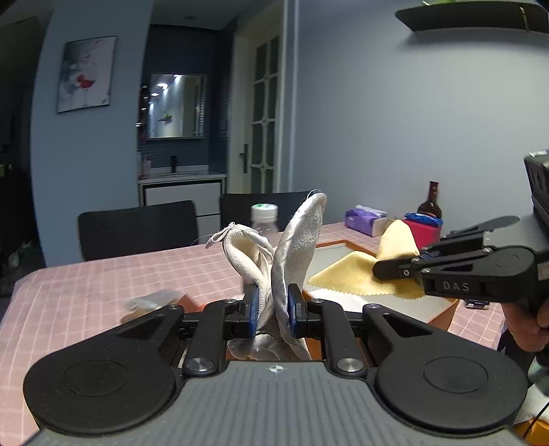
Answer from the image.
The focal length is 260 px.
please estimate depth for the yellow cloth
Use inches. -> 9.5 inches
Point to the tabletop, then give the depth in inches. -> [103, 285], 20.4 inches
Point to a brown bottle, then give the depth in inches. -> [431, 202], 31.2 inches
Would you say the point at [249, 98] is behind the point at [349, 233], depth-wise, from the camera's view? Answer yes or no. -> yes
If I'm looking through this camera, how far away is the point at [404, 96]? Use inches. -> 32.6 inches
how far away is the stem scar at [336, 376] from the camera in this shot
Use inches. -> not in view
